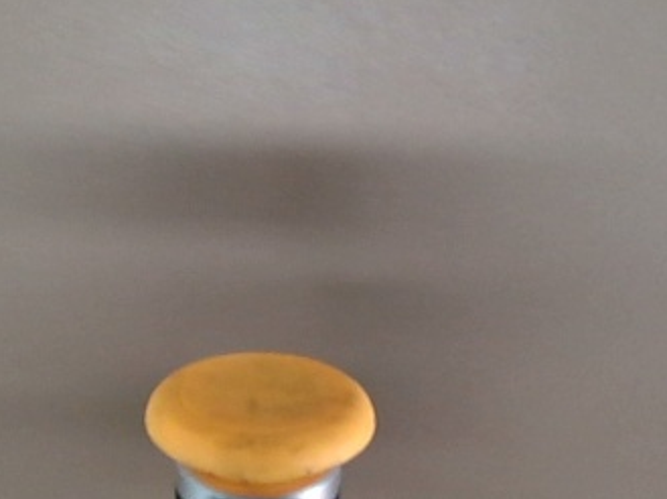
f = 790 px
the orange-capped button z-depth: 14.3 cm
the orange-capped button measured width: 4.2 cm
